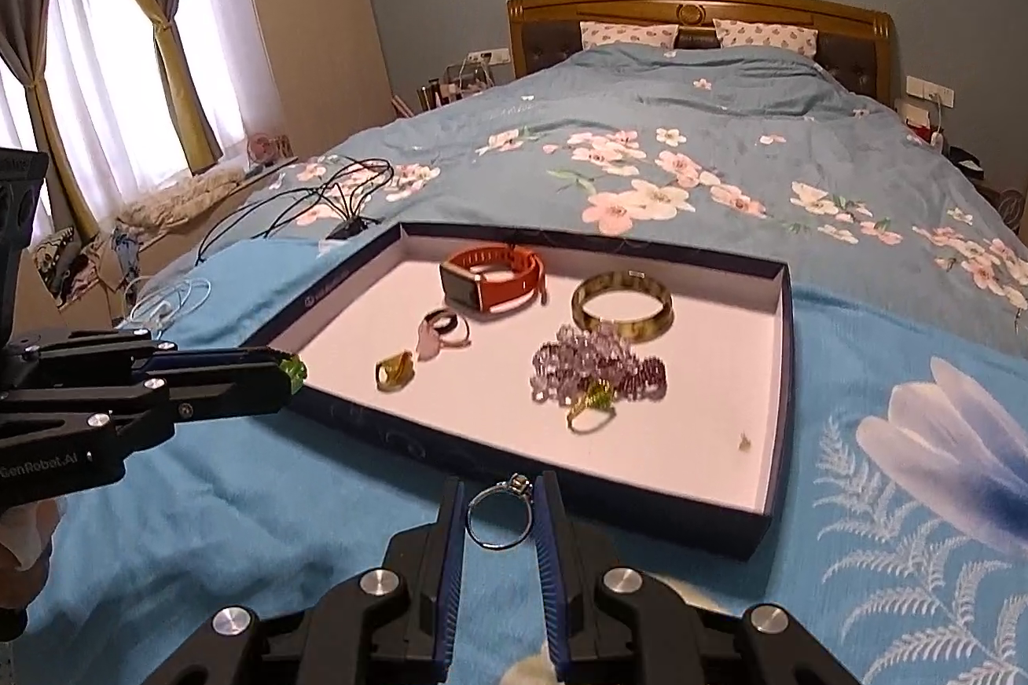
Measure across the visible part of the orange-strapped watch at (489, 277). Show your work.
Actual size: about 6.8 cm
Edges: (442, 288), (543, 266)
Size in pixels = sqrt((543 - 442)^2 + (288 - 266)^2) = 103 px
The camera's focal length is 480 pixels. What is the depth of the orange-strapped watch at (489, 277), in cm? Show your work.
Depth = focal length * actual size / size in pixels = 480 * 6.8 / 103 = 31.7 cm
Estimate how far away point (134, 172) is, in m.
1.76
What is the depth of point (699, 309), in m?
0.28
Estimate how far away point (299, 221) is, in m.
0.83
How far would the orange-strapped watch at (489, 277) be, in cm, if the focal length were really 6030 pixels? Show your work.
Depth = focal length * actual size / size in pixels = 6030 * 6.8 / 103 = 398.1 cm
